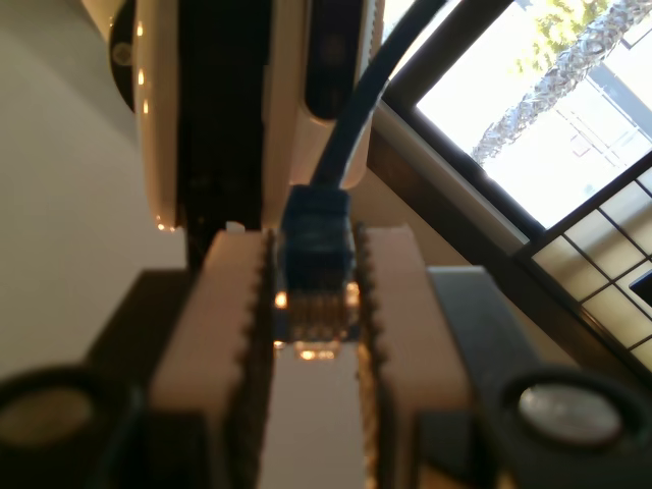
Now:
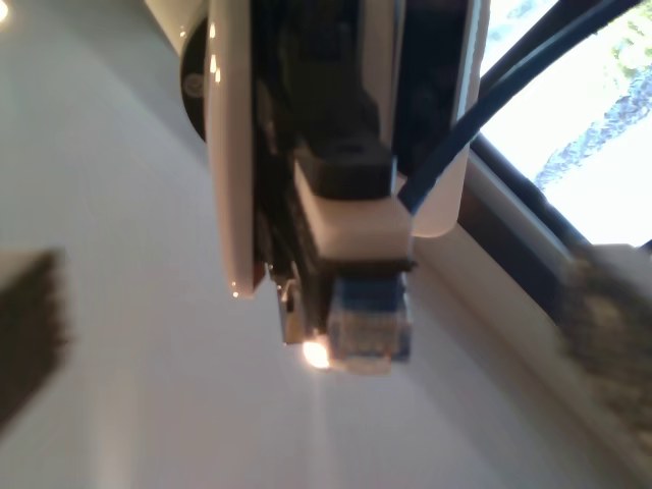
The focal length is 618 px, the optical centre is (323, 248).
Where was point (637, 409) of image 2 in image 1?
on the gripper
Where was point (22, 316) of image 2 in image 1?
on the gripper
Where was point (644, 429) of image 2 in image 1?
on the gripper
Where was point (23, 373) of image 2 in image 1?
on the gripper
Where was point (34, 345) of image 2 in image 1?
on the gripper
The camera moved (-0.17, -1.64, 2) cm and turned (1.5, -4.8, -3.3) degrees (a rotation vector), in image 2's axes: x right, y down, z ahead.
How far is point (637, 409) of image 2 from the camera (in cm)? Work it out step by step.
In image 1: it moves with the camera, so can't triangulate
Depth ≈ 9.4 cm
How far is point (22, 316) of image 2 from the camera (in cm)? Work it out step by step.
In image 1: it moves with the camera, so can't triangulate
Depth ≈ 10.4 cm
